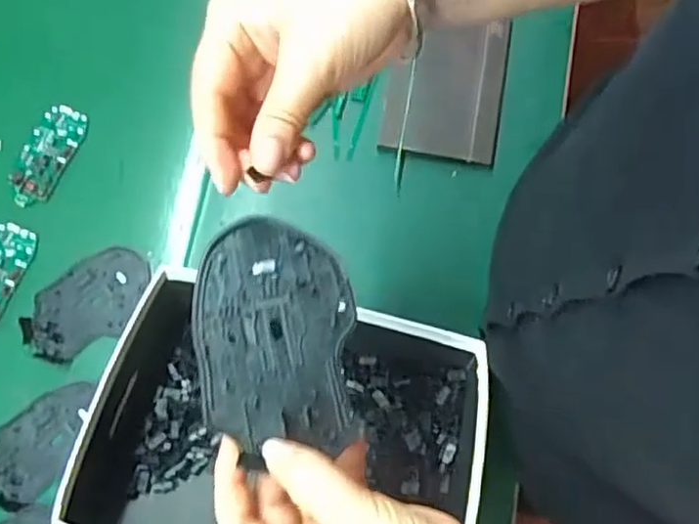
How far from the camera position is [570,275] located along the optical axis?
304mm

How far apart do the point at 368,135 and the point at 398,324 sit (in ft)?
0.594

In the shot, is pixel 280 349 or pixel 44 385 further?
pixel 44 385

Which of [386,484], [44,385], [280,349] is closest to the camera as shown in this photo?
[280,349]

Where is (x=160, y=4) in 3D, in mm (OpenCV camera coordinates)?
(-214, -292, 750)

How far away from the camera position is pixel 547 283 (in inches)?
12.95

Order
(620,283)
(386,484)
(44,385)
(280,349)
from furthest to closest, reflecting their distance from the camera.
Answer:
(44,385), (386,484), (280,349), (620,283)

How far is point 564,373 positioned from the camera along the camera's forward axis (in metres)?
0.309

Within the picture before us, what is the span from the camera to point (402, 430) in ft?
1.662

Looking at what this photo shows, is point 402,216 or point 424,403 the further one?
point 402,216

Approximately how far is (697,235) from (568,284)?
0.095m

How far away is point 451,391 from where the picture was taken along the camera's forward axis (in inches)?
19.80

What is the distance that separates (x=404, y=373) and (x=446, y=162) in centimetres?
19.0

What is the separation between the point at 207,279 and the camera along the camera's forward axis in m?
0.320

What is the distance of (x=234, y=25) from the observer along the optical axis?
0.281 m

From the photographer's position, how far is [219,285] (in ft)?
1.043

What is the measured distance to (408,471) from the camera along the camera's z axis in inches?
19.38

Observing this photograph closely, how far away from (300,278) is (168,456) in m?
0.237

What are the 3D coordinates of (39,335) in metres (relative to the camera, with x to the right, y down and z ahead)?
(-0.260, 0.062, 0.548)

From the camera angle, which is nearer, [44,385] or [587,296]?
[587,296]

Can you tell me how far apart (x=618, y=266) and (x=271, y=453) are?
16.2 cm

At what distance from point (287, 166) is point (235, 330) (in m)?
0.081

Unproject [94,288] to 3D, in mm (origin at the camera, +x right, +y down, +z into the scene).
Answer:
(-219, 23, 563)
